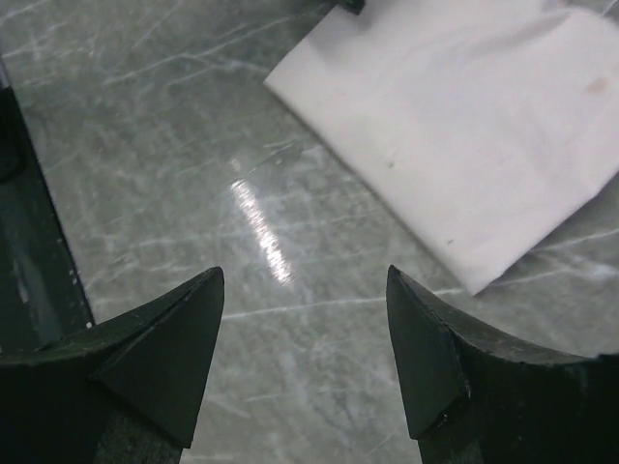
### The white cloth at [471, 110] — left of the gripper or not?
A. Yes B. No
B. No

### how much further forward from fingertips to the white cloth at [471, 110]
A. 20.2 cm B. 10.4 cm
A. 20.2 cm

